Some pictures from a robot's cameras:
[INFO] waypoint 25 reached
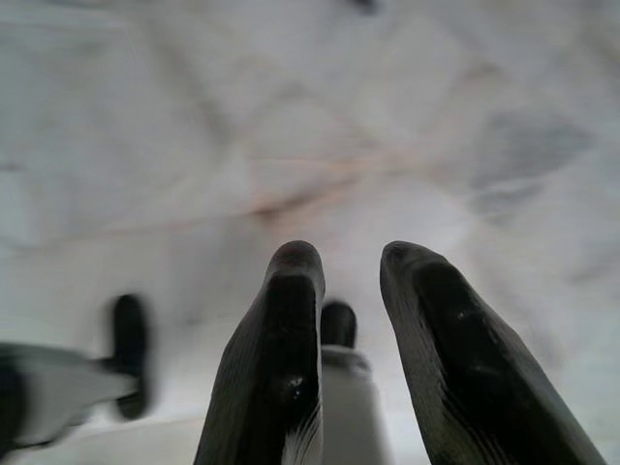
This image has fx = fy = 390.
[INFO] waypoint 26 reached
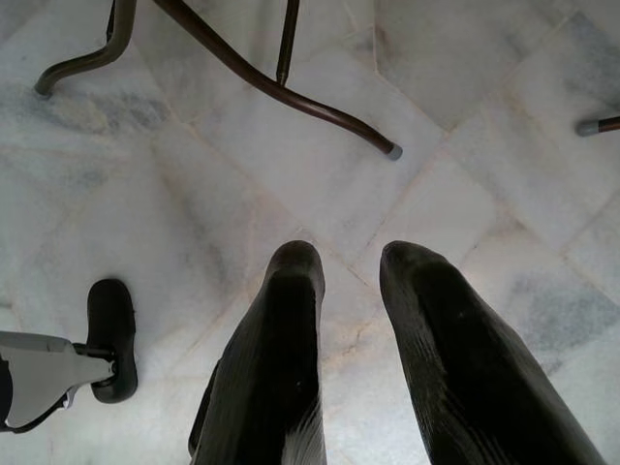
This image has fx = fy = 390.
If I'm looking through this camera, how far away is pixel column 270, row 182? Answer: approximately 68.5cm
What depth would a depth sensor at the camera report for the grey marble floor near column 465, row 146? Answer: approximately 69.4cm
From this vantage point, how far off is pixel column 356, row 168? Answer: approximately 68.8cm
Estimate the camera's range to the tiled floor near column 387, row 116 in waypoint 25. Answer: approximately 78.3cm
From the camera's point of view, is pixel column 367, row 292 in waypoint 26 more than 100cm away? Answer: nope
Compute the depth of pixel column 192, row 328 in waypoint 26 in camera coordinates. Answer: approximately 65.7cm
